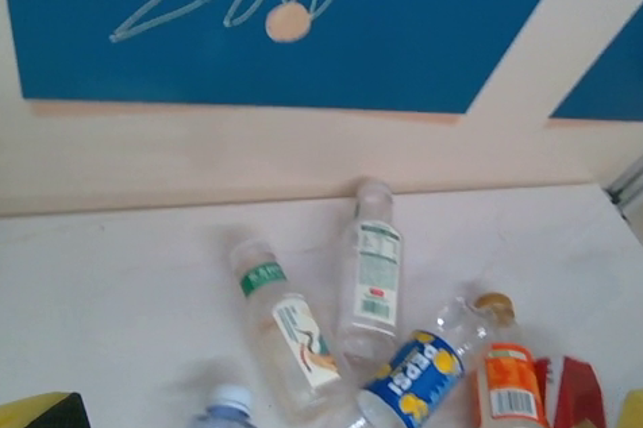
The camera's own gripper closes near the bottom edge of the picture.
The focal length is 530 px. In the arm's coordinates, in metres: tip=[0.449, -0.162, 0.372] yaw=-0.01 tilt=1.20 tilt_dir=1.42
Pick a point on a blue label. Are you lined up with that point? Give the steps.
Blue label: at (424, 370)
Going straight down, the gripper lands: below the picture
Offset right in the picture: about 0.159 m
Offset up in the picture: about 0.160 m
Picture right, in the arm's axes = (cos(yaw), sin(yaw)) = (cos(-0.01), sin(-0.01)) = (1.000, -0.010)
Picture up, in the arm's axes = (-sin(yaw), cos(yaw)) = (0.010, 1.000)
Move = offset right * picture right + offset up * picture up = 0.159 * (1.000, -0.010) + 0.160 * (0.010, 1.000) = (0.161, 0.158) m
New position = tip + move = (0.449, -0.162) + (0.161, 0.158) = (0.610, -0.004) m
Distance to move = sqrt(0.161^2 + 0.158^2) = 0.226 m
Lined up (within 0.02 m)? 0.226 >= 0.02, so no
